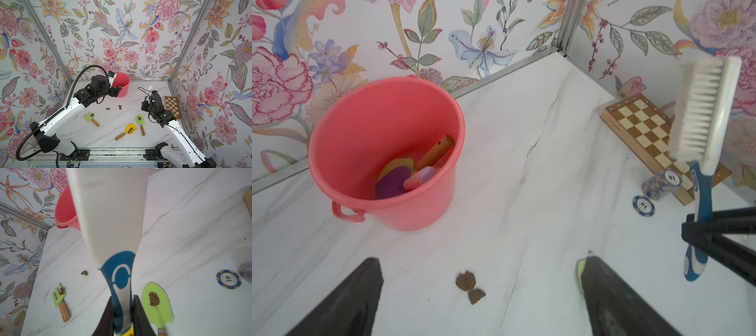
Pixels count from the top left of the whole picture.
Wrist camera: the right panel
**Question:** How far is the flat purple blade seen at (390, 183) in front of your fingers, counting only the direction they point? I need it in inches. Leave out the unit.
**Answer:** 11.7

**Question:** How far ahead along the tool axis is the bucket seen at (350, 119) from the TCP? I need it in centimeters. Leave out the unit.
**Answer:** 30.1

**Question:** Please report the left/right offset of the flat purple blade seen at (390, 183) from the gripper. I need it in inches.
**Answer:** left: 6.7

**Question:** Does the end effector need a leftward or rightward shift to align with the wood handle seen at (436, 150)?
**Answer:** left

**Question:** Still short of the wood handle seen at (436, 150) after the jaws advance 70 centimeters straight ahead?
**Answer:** nope

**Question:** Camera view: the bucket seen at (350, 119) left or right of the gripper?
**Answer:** left

